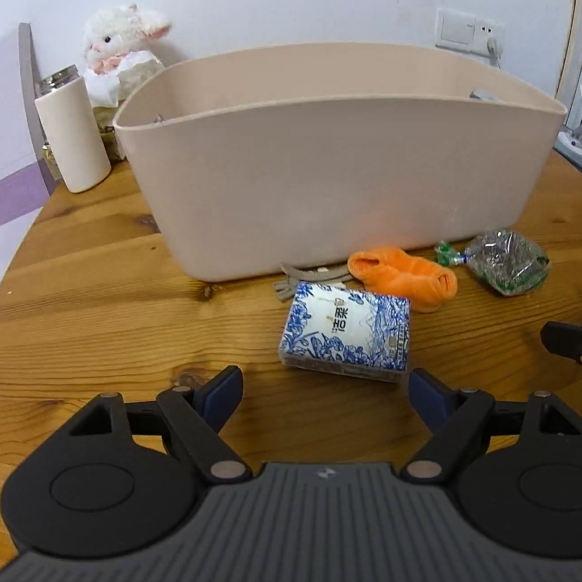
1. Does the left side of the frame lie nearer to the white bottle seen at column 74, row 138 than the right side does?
yes
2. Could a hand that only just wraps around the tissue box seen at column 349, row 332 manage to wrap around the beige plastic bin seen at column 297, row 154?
no
